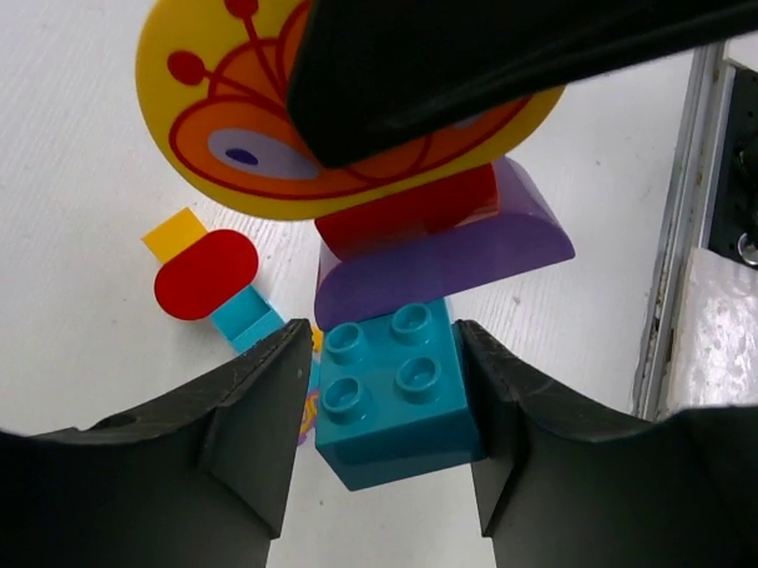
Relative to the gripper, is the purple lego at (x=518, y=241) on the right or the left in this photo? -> right
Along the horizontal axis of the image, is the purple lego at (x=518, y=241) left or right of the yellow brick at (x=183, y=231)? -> right
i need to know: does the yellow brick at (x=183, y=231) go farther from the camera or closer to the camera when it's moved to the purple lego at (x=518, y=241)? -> closer
